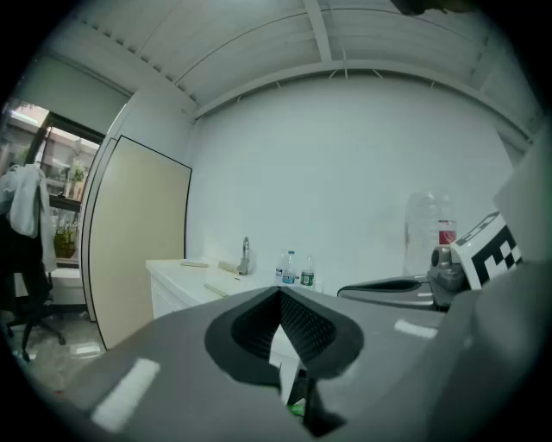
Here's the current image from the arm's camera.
<question>Please tell me the depth of the surface at 213,208 as seen from the camera. Give it in centimeters. Tell me briefly.</question>
<answer>That's 111.0 cm.</answer>
<question>Does the photo show a cabinet?</question>
<answer>yes</answer>
